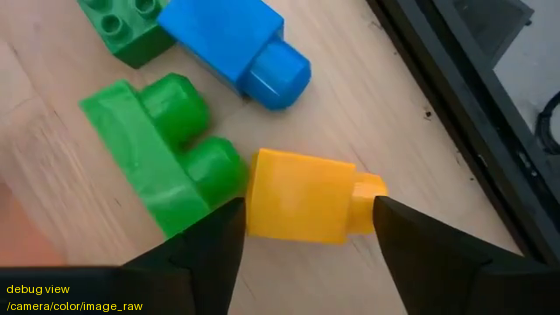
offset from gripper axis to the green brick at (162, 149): 5 cm to the left; 2 cm up
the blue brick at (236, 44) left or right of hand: left
